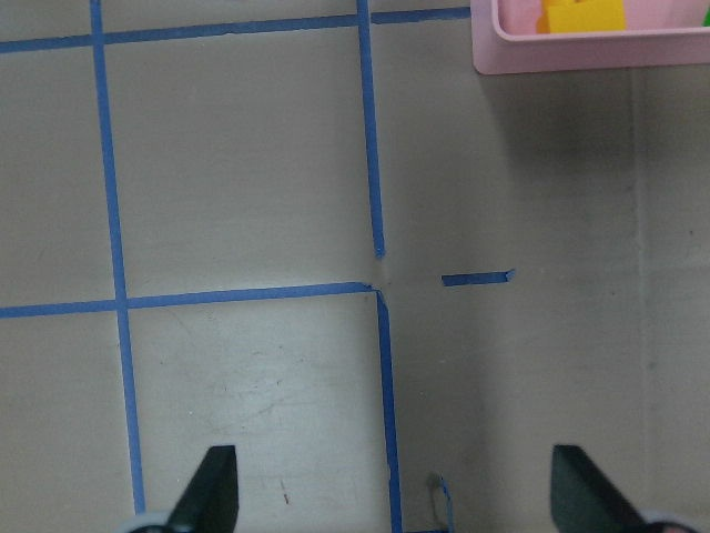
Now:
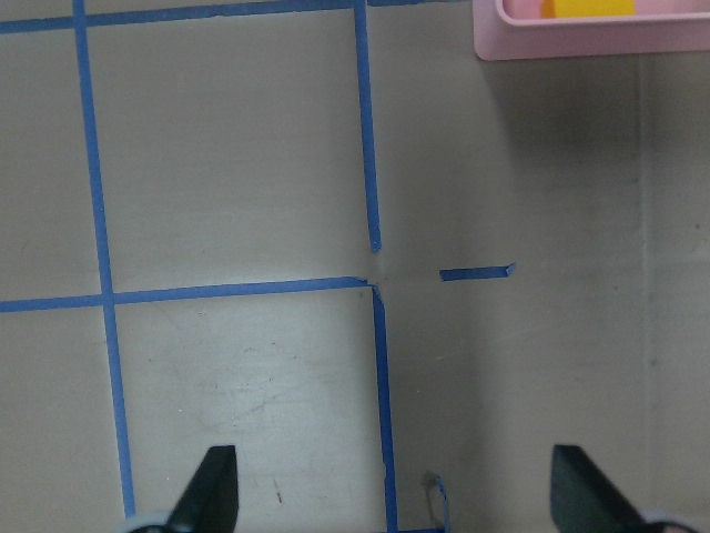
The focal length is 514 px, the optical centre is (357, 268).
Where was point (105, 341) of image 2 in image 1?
[119, 345]
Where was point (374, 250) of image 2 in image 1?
[378, 256]
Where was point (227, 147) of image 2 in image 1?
[238, 157]
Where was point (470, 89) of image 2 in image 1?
[470, 102]
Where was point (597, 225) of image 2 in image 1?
[594, 232]
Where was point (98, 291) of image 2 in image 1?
[112, 296]
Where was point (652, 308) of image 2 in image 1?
[649, 312]
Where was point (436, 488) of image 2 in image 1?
[440, 489]
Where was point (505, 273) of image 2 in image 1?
[505, 279]
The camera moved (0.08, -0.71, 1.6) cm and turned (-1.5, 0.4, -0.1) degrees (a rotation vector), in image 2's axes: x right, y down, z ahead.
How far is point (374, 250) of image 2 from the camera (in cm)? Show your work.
Match in image 1: (378, 256)
Lens distortion: small
Without the rotation = (378, 256) rotated by (1.5, -0.4, 0.1) degrees = (374, 243)
Disparity in y = 243 - 250 = -7 px, too small to triangulate
Depth by eye: about 45.6 cm
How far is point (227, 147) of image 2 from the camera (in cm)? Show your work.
Match in image 1: (238, 157)
Lens distortion: small
Without the rotation = (238, 157) rotated by (1.5, -0.4, 0.1) degrees = (234, 142)
Disparity in x = 234 - 227 = 7 px, too small to triangulate
Depth by eye: about 44.9 cm
